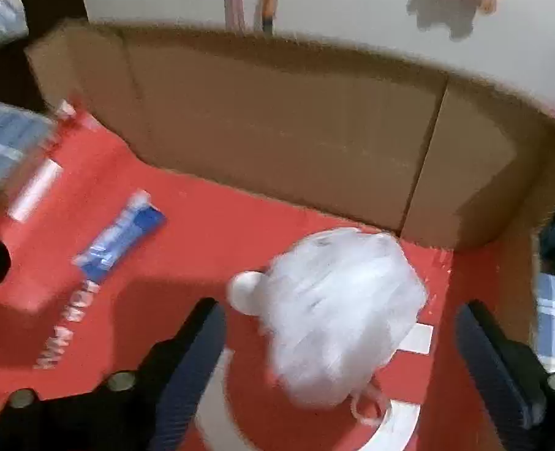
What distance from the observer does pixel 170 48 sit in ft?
0.720

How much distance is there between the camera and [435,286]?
245mm

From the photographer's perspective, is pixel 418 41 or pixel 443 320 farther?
pixel 418 41

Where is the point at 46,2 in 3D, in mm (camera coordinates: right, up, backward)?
(-940, 822, -1077)

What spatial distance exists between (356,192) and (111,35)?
0.209 meters

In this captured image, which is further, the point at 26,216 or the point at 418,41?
the point at 418,41

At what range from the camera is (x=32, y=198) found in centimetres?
26.8

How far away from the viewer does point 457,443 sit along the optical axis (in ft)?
0.543

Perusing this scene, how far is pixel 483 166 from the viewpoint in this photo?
19.2 cm

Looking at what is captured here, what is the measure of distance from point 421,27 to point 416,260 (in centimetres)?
89.3

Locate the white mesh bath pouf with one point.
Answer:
(342,305)

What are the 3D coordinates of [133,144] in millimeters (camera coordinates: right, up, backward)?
(-131, 69, -316)

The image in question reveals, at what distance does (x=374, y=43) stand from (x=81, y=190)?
96.5 cm

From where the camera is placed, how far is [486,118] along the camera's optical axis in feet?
0.554

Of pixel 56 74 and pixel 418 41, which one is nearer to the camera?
pixel 56 74

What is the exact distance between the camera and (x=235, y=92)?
22.9 centimetres

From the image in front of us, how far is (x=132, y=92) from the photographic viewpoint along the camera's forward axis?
10.44 inches

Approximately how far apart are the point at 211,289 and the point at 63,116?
7.45 inches
